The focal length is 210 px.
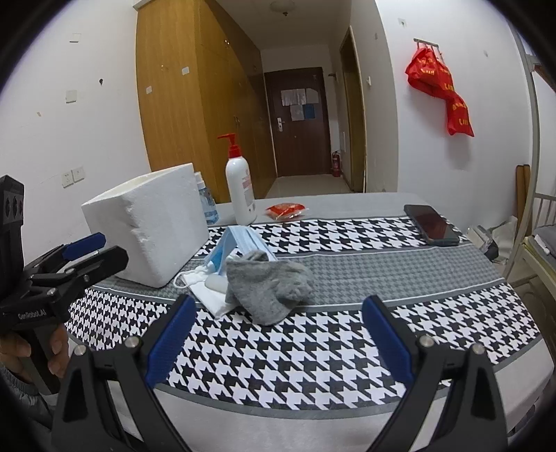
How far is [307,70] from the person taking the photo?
2864 mm

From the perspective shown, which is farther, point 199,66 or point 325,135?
point 325,135

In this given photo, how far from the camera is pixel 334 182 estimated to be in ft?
10.77

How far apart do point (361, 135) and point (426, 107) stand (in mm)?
1568

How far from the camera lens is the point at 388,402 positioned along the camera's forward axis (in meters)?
0.12

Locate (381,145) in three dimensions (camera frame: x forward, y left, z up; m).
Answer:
(1.397, -0.796, 0.700)

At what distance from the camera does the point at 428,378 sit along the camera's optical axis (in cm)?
4.4

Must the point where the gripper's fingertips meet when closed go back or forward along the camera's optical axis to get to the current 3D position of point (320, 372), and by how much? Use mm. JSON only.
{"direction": "forward", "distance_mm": 34}

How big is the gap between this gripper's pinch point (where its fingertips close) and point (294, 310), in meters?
0.12

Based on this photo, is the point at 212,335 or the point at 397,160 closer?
the point at 212,335

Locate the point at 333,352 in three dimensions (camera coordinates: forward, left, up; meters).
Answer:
(0.180, -0.053, -0.113)

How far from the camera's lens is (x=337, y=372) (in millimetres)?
160

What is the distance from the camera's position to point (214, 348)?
200mm

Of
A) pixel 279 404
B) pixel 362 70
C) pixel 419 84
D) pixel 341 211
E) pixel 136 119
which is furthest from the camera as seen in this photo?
pixel 362 70

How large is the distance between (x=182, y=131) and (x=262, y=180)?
5.442 feet

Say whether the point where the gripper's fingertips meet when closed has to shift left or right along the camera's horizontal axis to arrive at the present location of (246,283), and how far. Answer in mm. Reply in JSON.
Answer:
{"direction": "left", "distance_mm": 35}

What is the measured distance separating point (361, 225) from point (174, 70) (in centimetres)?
164.8

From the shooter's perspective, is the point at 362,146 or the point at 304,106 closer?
the point at 362,146

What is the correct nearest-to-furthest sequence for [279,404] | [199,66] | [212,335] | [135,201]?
[279,404]
[212,335]
[135,201]
[199,66]

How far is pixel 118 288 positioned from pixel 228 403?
0.997 ft

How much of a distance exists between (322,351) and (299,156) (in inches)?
152.47

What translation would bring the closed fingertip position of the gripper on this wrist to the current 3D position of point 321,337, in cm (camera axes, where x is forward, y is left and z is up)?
(7.0, -4.3, -6.7)

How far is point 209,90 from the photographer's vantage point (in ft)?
4.19

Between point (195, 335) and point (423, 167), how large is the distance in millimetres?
1483

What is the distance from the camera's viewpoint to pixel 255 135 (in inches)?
101.36

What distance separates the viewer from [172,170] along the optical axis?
0.31 metres

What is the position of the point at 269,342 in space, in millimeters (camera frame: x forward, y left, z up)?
(202, 10, -110)
